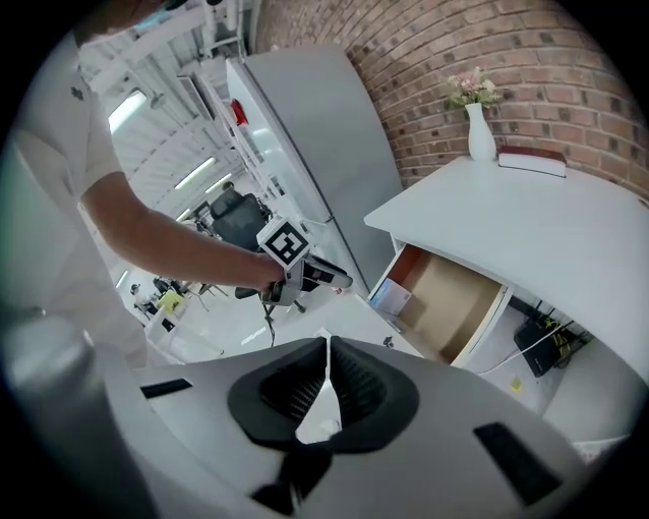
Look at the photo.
At which pixel can you see the drawer, and how far away, in inches? Write "none" for anything that's not in the picture.
(451, 305), 13.7 inches
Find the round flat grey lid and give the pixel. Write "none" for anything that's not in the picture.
none
What distance separates the spot at (241, 235) from the camera?
56.0 inches
